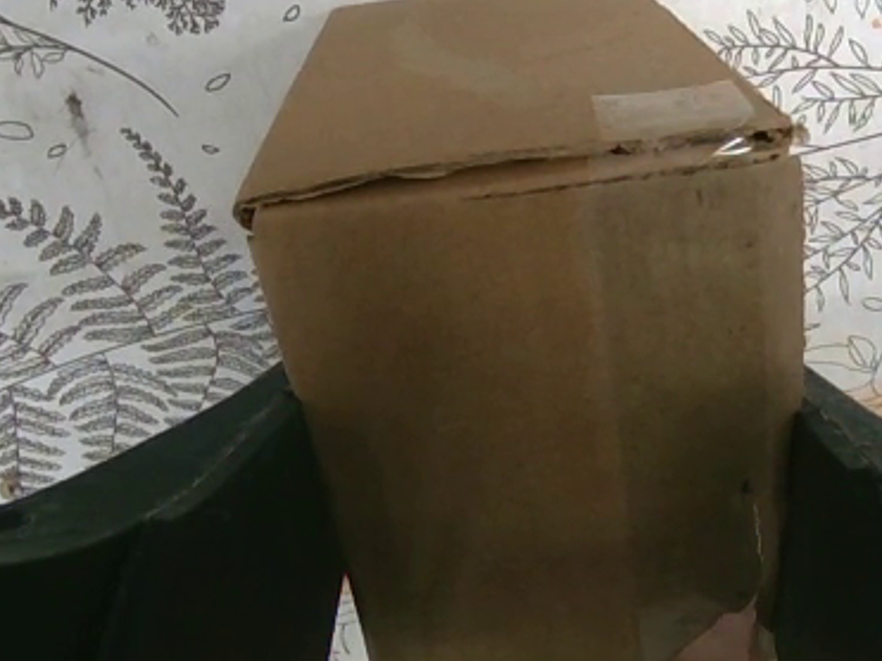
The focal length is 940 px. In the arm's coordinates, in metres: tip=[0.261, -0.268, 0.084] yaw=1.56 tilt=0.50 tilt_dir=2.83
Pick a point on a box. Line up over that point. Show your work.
Box: at (517, 210)
Going straight down, the gripper lands at: (555, 354)
Offset right in the image ≈ -0.008 m
Offset up in the image ≈ 0.038 m
Image right, in the arm's axes = (cos(yaw), sin(yaw)) = (cos(1.56), sin(1.56)) = (0.011, 1.000)
Image up, in the arm's axes = (-sin(yaw), cos(yaw)) = (-1.000, 0.011)
Move = offset right × image right + offset up × image up = -0.008 × (0.011, 1.000) + 0.038 × (-1.000, 0.011) = (-0.038, -0.008) m
Goal = tip + move = (0.261, -0.268) + (-0.038, -0.008) = (0.223, -0.276) m
Length of the move = √((-0.038)² + (-0.008)²) = 0.039 m
Lined up already (within 0.02 m)? 0.039 ≥ 0.02, so no
